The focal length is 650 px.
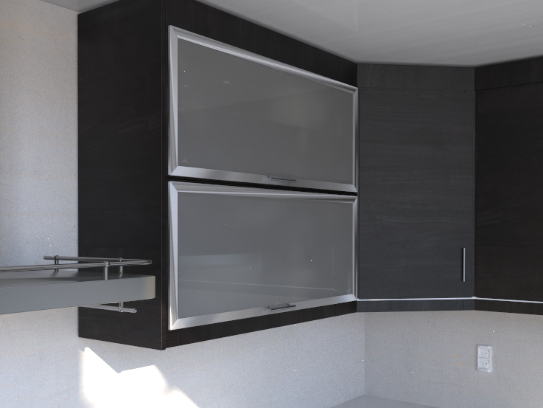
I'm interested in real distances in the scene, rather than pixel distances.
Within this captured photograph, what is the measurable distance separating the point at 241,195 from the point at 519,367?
1.49 meters

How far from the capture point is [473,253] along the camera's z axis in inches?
94.8

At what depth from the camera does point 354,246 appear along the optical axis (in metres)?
2.34

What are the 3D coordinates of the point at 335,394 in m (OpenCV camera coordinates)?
(0.28, 0.84, 2.87)

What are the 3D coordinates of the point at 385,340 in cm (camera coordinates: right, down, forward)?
(53, 63, 300)

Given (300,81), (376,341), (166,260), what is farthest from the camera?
(376,341)

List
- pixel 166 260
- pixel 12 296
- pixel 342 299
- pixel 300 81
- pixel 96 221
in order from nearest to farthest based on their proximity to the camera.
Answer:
pixel 12 296
pixel 166 260
pixel 96 221
pixel 300 81
pixel 342 299

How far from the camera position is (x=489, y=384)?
2.68m

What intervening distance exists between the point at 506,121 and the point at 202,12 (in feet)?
3.94

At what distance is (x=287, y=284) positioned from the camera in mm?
2031

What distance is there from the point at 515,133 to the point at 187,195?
50.3 inches

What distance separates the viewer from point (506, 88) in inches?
92.7

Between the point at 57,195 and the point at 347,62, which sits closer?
the point at 57,195

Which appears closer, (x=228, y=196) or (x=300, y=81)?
(x=228, y=196)

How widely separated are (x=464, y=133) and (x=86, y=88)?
4.46ft

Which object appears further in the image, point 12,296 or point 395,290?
point 395,290

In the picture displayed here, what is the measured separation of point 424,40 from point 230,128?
0.75 metres

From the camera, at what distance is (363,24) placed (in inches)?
77.9

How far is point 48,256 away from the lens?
1679 millimetres

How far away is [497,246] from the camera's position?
2351 mm

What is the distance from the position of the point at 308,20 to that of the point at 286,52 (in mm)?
149

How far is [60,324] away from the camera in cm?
181

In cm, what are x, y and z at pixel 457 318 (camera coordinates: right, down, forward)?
(81, 49, 278)
